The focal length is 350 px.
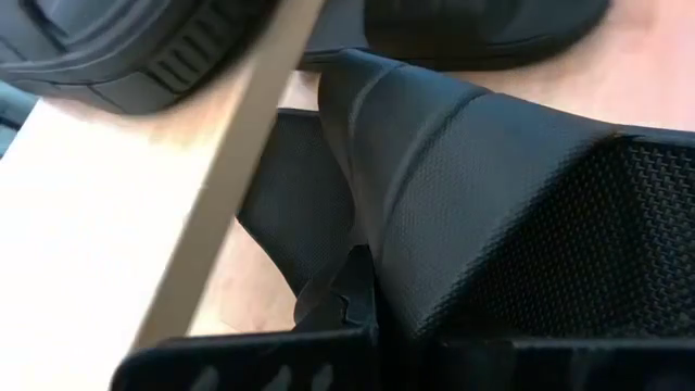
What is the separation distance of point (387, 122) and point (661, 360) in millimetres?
82

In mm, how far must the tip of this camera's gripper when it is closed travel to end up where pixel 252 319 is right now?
154

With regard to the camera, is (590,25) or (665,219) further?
(590,25)

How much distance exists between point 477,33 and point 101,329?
0.739 feet

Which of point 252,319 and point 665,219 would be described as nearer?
point 665,219

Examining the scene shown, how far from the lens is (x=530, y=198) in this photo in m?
0.07

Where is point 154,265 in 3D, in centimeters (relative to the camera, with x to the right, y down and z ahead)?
(-4.8, 1.6, 8.6)

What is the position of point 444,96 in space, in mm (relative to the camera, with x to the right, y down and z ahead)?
(25, -27, 92)

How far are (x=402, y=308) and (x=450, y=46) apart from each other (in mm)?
191

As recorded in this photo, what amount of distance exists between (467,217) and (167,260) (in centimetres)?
7.0

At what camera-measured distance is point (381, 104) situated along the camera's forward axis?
0.361ft

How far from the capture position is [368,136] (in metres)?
0.11

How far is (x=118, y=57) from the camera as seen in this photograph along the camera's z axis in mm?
91

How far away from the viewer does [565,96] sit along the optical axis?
19.9 centimetres

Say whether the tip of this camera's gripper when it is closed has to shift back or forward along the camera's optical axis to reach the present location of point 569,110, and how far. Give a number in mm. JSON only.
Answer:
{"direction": "forward", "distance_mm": 84}

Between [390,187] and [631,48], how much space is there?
19.1cm

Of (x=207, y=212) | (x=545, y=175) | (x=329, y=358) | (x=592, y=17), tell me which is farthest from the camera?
(x=592, y=17)

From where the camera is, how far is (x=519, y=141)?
0.242 ft

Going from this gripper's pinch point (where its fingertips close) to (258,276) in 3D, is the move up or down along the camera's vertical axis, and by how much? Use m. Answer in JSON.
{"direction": "down", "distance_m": 0.034}

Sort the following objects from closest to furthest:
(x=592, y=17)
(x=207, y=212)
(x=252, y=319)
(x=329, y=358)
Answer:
(x=329, y=358)
(x=207, y=212)
(x=592, y=17)
(x=252, y=319)

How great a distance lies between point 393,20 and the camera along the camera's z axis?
222mm

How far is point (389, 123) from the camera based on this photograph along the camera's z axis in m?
0.10

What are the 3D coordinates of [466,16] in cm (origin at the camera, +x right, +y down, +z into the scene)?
(6.8, -10.7, 20.5)

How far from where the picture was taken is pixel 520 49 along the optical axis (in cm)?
20.6

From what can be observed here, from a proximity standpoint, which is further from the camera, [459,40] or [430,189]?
[459,40]

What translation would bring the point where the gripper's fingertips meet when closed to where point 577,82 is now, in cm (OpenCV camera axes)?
(11.9, -8.6, 8.9)

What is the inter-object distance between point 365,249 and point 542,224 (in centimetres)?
4.8
